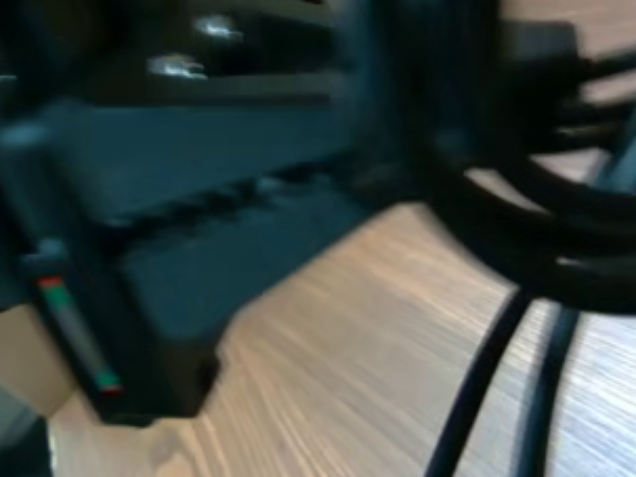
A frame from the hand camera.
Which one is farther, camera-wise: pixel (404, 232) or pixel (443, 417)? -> Looks like pixel (404, 232).
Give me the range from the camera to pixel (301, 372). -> I'd say 0.572 m.
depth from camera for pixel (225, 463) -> Somewhere near 0.562 m.
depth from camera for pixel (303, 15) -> That's 0.138 m.
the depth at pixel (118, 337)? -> 0.125 m.
